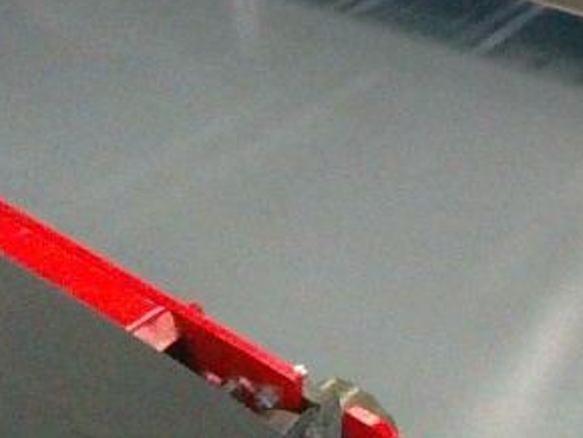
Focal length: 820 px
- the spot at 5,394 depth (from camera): 47.0 cm
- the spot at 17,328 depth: 51.4 cm
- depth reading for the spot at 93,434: 44.5 cm
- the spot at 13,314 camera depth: 52.4 cm
